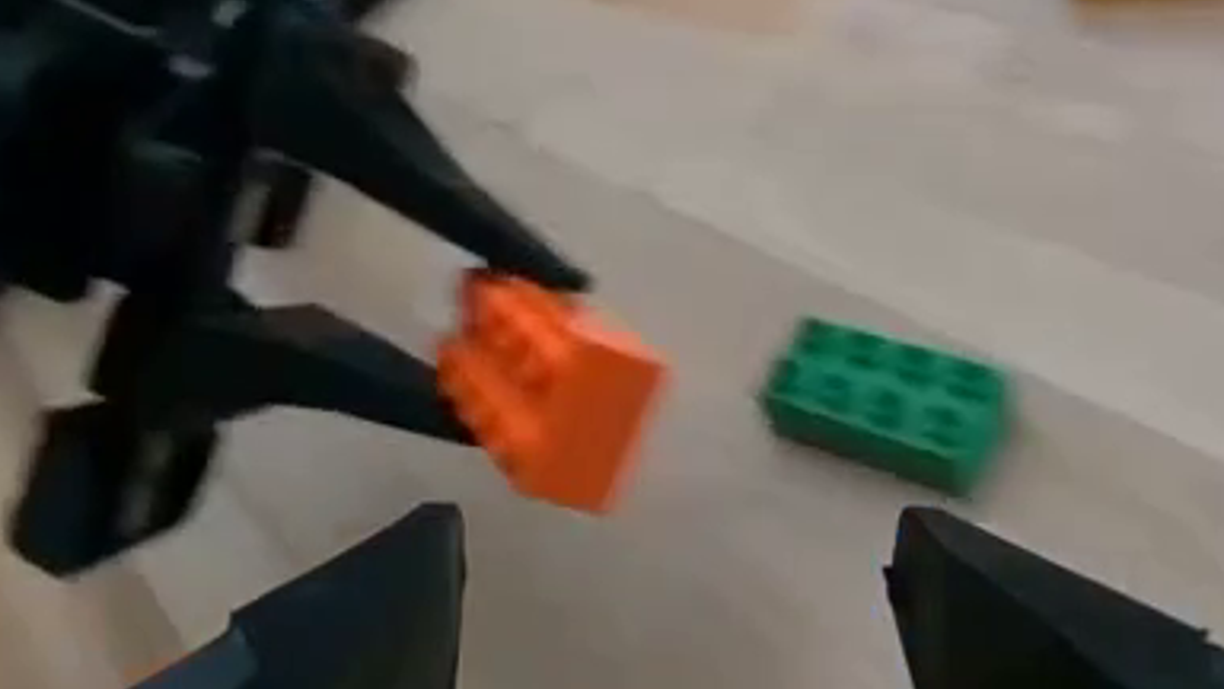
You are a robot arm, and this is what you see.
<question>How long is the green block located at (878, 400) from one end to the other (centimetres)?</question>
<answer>6.5</answer>
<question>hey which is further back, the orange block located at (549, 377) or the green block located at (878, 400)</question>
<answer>green block</answer>
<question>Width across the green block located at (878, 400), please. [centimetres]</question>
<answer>3.4</answer>
